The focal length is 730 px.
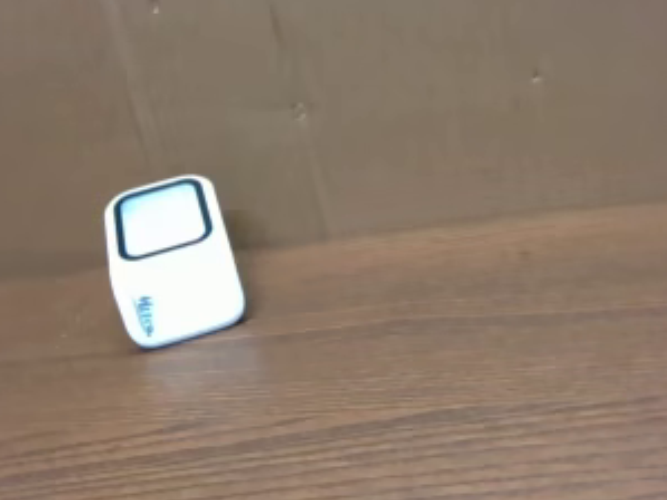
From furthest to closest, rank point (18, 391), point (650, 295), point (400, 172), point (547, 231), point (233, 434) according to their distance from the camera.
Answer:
1. point (400, 172)
2. point (547, 231)
3. point (18, 391)
4. point (650, 295)
5. point (233, 434)

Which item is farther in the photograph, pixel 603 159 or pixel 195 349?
pixel 603 159

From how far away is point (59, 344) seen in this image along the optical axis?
22.60 inches

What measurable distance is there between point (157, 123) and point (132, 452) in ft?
1.05

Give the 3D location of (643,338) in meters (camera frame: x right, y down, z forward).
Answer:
(0.182, 0.052, 0.423)

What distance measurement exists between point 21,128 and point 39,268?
0.15m

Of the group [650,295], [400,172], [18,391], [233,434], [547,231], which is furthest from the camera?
[400,172]

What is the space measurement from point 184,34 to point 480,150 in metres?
0.26

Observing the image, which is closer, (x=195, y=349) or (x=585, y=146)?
(x=195, y=349)

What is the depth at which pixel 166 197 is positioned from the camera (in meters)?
0.58

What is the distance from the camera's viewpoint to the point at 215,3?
587mm

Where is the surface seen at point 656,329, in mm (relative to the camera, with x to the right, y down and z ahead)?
(192, 47, 427)

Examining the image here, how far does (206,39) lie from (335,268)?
0.713 ft

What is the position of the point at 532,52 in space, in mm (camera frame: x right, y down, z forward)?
(151, -150, 554)

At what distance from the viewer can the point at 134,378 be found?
1.647 ft

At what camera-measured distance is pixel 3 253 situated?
0.74 meters

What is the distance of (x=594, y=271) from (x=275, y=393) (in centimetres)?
23.8

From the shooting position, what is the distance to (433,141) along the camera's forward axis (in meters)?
0.60

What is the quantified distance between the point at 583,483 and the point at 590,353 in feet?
0.35

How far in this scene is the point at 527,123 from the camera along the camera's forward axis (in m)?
0.58

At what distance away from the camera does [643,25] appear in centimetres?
53.0

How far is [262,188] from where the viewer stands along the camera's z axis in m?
0.65

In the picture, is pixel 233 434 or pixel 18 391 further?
pixel 18 391
